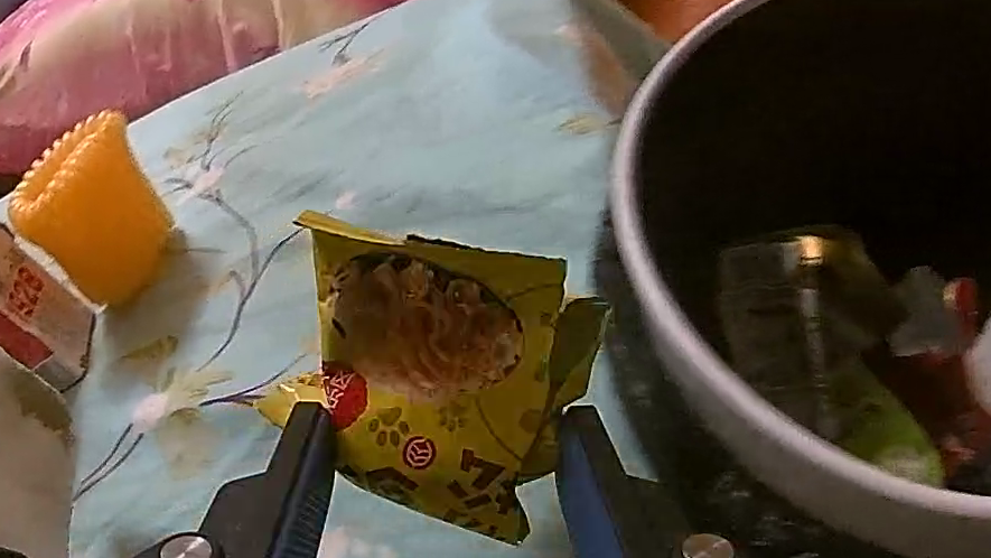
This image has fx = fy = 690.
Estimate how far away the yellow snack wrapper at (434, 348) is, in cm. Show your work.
True span ≈ 4.6 cm
Endpoints: (401, 503), (457, 245)
Span in pixels = √((457 − 401)² + (503 − 245)²) = 264 px
Depth = focal length × true span ÷ span in pixels = 690 × 4.6 ÷ 264 = 12.0 cm
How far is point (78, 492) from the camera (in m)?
0.215
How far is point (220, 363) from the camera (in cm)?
22.7
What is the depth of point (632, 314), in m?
0.157
